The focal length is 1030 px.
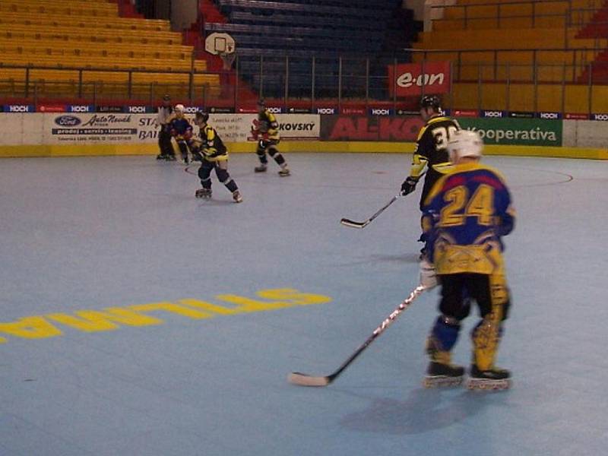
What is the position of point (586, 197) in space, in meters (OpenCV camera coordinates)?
(5.04, -0.54, 18.47)

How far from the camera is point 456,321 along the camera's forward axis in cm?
609

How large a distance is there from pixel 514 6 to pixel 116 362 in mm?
33596

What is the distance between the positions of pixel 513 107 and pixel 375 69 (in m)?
4.64

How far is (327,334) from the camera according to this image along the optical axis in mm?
7609

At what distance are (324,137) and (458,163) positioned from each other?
26262mm

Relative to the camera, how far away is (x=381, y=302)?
8.91 m

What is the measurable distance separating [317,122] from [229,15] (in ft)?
18.2

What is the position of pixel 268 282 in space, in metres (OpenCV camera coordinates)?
(-0.33, 0.51, 9.76)

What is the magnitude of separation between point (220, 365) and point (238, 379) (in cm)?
38

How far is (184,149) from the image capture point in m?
25.9

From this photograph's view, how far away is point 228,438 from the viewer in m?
5.16

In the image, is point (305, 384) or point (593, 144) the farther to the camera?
point (593, 144)

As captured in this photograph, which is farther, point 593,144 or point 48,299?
point 593,144

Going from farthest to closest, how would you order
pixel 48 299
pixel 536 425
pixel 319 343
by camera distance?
pixel 48 299 > pixel 319 343 > pixel 536 425

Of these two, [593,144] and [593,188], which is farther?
[593,144]

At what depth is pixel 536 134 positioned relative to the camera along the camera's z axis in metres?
31.3

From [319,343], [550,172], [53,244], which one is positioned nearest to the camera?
[319,343]

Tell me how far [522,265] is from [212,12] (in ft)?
84.1

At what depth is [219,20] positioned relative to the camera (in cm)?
3450

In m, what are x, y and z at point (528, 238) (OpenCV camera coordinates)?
(2.85, 0.13, 13.12)

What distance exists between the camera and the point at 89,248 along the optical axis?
38.2 feet

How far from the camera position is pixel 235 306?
8.60 m
